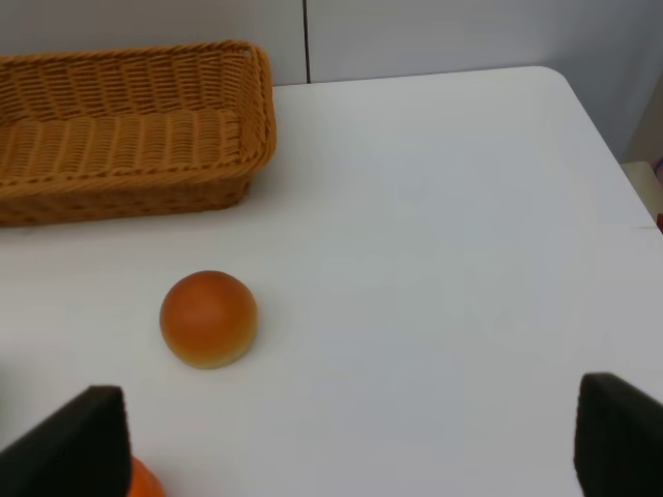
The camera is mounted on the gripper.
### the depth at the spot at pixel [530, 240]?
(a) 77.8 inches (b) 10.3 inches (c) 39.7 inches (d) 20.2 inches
(d)

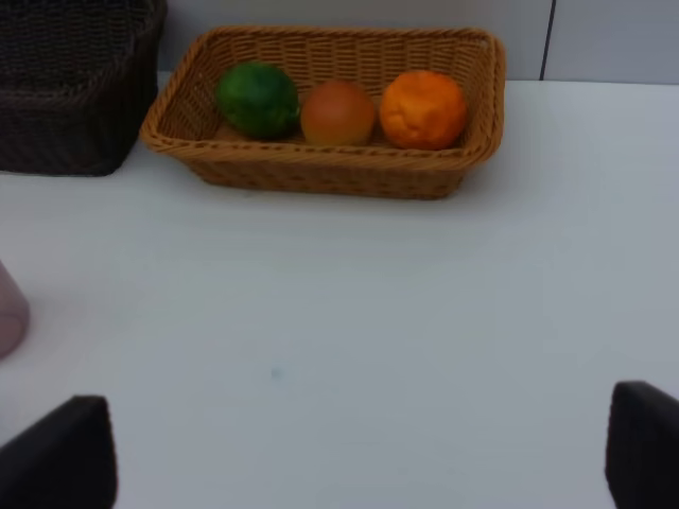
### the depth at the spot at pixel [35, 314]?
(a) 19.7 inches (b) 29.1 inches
(a)

